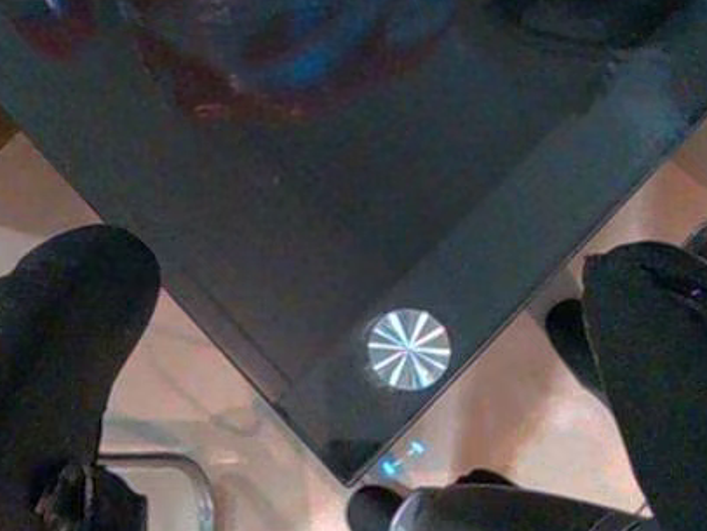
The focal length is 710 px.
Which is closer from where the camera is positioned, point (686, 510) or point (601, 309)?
point (686, 510)

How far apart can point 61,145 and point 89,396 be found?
8.75 inches

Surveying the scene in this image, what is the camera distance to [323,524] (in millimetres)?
755

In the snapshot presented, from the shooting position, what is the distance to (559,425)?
783 mm

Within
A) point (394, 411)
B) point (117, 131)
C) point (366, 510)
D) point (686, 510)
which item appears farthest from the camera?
point (366, 510)

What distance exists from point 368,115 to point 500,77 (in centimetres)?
5.6

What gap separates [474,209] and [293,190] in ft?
0.224

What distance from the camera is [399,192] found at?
26.7 cm

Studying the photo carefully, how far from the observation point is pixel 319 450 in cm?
23.9

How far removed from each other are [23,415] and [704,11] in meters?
0.308

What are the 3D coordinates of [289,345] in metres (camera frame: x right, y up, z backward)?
(-0.023, -0.028, -0.249)

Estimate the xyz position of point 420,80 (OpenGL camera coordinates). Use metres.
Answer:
(0.027, 0.074, -0.281)

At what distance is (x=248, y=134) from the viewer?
274 mm

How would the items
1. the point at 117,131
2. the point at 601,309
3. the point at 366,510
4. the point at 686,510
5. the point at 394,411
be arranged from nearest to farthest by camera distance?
the point at 686,510 → the point at 601,309 → the point at 394,411 → the point at 117,131 → the point at 366,510

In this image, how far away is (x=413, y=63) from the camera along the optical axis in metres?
0.284

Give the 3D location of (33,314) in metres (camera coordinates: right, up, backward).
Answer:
(-0.033, -0.005, -0.070)

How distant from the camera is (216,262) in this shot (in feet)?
0.847

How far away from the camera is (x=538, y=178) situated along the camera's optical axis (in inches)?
10.61

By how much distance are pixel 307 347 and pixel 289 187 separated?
62 mm

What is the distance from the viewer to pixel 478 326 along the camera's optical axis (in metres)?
0.253

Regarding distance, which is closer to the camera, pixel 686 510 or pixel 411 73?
pixel 686 510

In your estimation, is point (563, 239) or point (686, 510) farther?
point (563, 239)

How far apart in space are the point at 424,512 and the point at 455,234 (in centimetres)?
23.4
